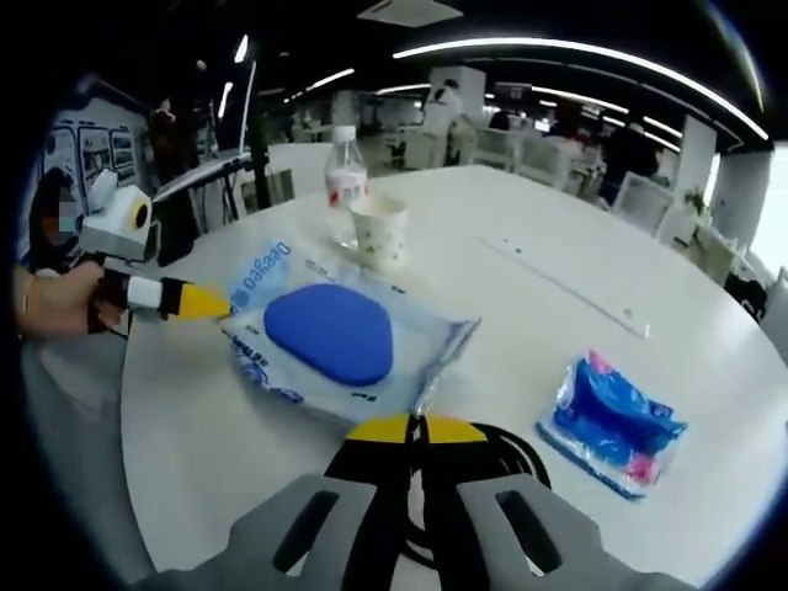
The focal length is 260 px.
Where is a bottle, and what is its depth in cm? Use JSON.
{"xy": [346, 169], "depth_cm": 30.7}
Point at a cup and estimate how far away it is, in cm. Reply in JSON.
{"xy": [384, 255], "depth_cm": 30.8}
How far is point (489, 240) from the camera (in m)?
0.40
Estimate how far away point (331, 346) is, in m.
0.17
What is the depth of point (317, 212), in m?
0.50
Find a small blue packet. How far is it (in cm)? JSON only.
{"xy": [592, 415], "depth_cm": 15.9}
